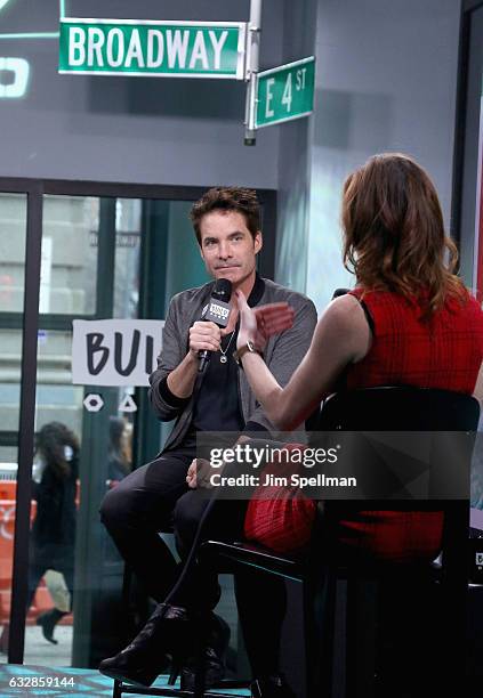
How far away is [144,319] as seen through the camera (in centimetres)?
929

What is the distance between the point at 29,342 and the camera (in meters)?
9.22

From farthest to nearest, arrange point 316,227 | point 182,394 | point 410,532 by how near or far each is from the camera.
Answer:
point 316,227 > point 182,394 > point 410,532

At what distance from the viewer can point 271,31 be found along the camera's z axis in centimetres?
911

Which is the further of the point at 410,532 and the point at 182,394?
the point at 182,394

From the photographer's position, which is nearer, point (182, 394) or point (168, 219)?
point (182, 394)

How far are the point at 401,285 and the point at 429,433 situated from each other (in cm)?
28

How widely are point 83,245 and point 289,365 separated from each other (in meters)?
3.95

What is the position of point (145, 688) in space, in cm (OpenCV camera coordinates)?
(-24, 85, 547)

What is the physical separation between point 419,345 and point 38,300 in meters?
5.66

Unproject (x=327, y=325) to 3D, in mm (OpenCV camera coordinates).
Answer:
(145, -40, 3715)

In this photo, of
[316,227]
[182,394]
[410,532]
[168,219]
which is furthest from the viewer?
[168,219]

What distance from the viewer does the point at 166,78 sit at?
30.1 feet

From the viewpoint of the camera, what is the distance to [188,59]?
24.6 ft

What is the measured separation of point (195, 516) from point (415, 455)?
171cm

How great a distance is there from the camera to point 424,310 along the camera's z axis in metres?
3.78

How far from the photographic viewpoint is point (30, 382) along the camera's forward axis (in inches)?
362

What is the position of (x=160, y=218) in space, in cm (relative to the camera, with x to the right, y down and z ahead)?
(-35, -56, 941)

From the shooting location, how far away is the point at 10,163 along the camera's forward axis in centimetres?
908

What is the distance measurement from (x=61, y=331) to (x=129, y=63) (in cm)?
196

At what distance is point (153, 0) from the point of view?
9.05 meters

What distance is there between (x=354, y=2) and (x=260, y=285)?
2.24 meters
